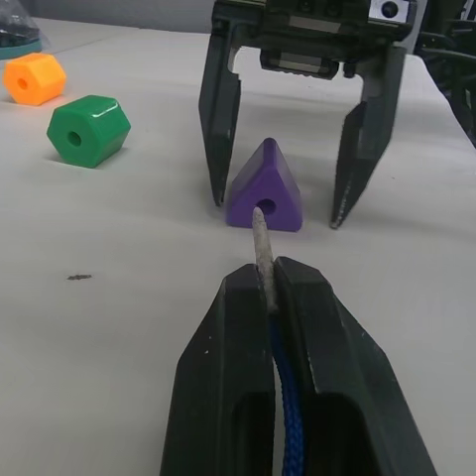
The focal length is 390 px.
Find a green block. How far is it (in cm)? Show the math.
Location: (89, 128)
Edge pixels: (56, 150), (120, 108)
Size in pixels = sqrt((120 - 56)^2 + (150 - 108)^2) = 77 px
Physical size ≈ 3.9 cm
Depth = focal length * physical size / size in pixels = 390 * 3.9 / 77 = 19.8 cm
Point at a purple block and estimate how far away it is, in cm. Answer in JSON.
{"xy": [264, 183], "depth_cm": 15.2}
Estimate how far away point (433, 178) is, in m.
0.212
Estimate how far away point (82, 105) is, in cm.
19.1
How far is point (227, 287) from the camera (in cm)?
8.3
